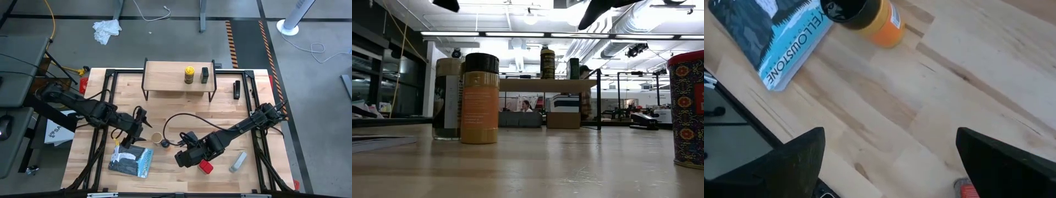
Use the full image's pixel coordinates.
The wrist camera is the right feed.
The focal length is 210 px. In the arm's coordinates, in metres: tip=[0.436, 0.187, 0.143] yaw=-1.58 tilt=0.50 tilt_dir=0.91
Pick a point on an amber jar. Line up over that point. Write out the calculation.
Amber jar: at (863, 8)
Where the gripper would land: (931, 108)
Offset right in the image ≈ -0.036 m
Offset up in the image ≈ 0.084 m
Image right, in the arm's axes = (cos(yaw), sin(yaw)) = (cos(-1.58), sin(-1.58)) = (-0.009, -1.000)
Image up, in the arm's axes = (-sin(yaw), cos(yaw)) = (1.000, -0.009)
Move = offset right · image right + offset up · image up = -0.036 · (-0.009, -1.000) + 0.084 · (1.000, -0.009) = (0.084, 0.035) m
Goal = tip + move = (0.436, 0.187) + (0.084, 0.035) = (0.520, 0.222) m
Length of the move = √(0.084² + 0.035²) = 0.091 m
Lined up already (within 0.02 m)? 0.091 ≥ 0.02, so no
